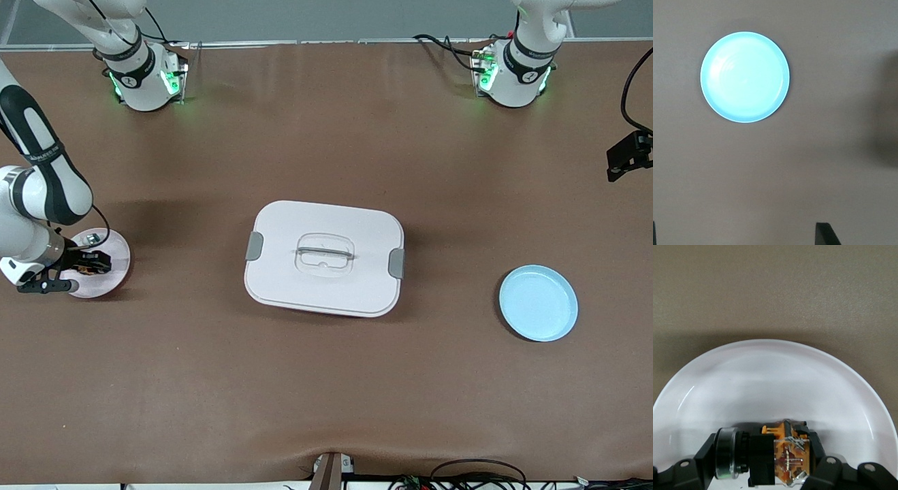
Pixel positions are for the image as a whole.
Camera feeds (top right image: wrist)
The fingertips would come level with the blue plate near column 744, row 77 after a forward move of 42.0 centimeters.
